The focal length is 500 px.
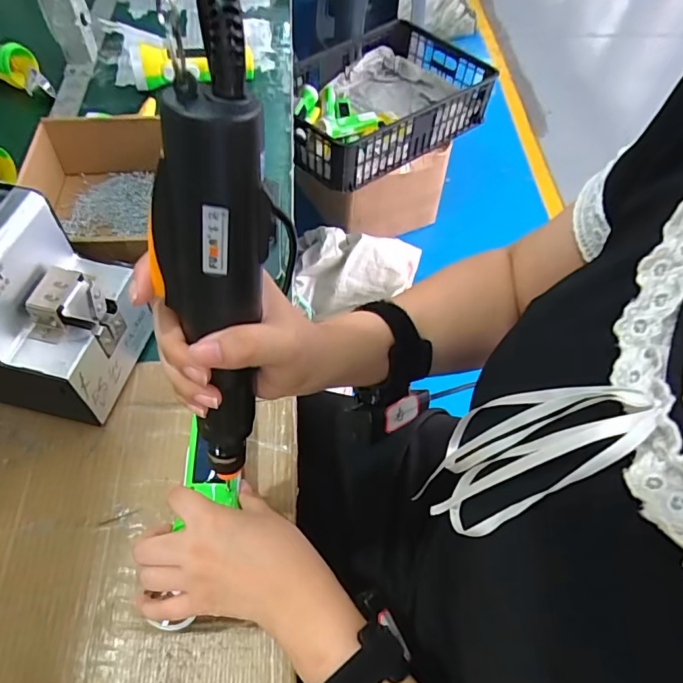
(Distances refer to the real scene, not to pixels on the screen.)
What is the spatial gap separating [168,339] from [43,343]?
0.205 meters

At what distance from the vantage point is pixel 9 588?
1.108 feet

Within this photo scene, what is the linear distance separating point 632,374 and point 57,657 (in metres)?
0.398

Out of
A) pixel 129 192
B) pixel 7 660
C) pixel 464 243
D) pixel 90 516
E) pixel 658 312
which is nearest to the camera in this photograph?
pixel 658 312

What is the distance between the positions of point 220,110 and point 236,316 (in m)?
0.093

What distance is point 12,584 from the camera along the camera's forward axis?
34.0cm

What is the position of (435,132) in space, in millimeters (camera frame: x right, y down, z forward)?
(244, -540, 1461)

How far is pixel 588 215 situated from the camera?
1.073 ft

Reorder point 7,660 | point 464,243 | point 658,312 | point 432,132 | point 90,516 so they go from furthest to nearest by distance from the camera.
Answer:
point 464,243 → point 432,132 → point 90,516 → point 7,660 → point 658,312

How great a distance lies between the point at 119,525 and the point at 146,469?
2.00 inches

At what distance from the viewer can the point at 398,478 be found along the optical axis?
51.8cm

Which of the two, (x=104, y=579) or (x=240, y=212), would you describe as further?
(x=104, y=579)

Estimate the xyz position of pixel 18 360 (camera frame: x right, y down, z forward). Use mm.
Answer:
(-253, 18, 374)

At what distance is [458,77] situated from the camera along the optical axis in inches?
63.29

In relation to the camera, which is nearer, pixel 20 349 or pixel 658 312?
pixel 658 312

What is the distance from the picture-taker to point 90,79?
772 mm

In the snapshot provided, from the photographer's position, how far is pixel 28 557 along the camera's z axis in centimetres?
35.4

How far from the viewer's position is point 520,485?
0.691 ft

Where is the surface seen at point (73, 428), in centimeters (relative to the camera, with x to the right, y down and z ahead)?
(-24.2, 8.1, 42.4)

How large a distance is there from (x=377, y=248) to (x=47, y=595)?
1132mm

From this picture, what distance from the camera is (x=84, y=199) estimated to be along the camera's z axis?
599 millimetres

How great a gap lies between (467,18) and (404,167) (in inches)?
53.63
